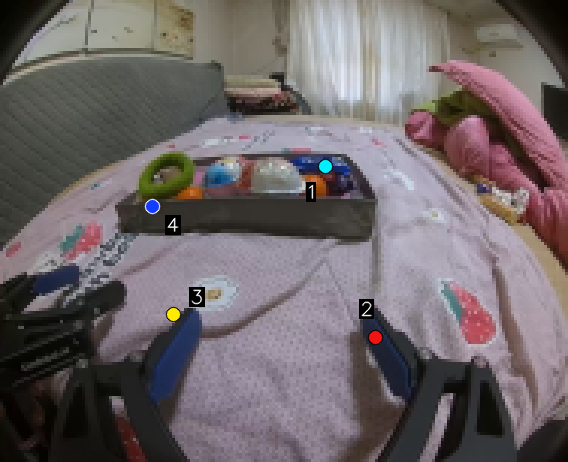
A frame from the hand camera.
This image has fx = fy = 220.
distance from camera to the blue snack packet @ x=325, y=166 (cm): 22.1
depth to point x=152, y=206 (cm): 20.4
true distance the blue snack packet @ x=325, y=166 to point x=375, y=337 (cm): 18.5
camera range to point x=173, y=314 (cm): 13.4
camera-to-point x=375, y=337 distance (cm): 9.1
